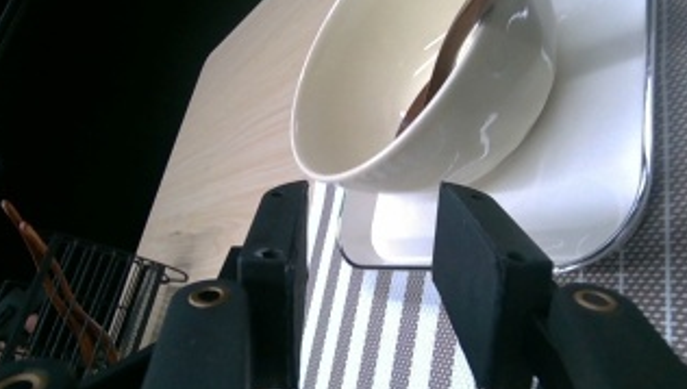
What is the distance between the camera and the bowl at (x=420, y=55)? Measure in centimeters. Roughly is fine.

24

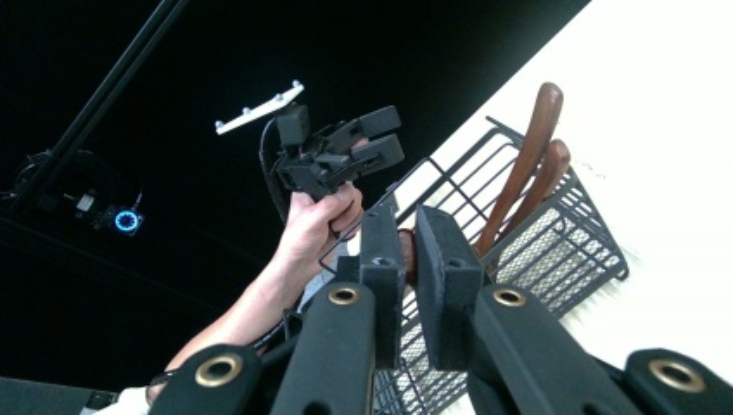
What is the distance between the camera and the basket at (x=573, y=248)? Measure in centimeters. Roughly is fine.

31

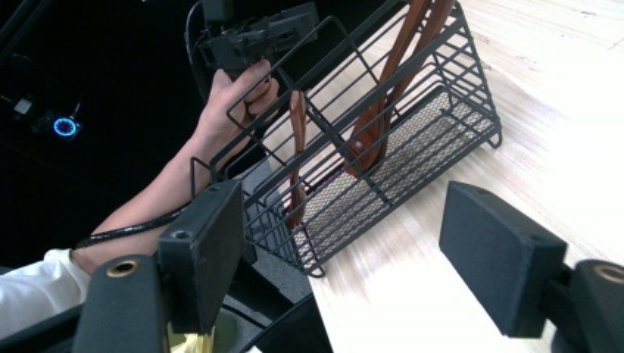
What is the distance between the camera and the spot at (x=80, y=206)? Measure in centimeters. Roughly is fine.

101

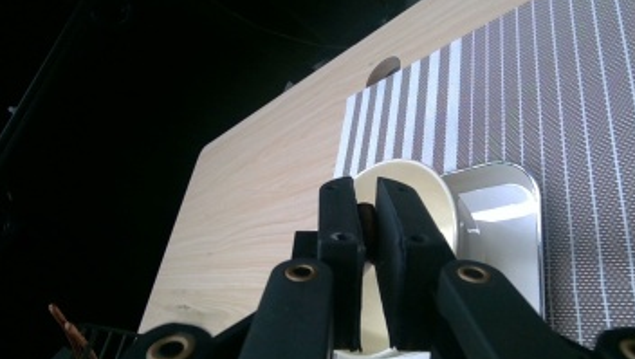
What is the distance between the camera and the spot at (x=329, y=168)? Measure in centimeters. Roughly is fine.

44

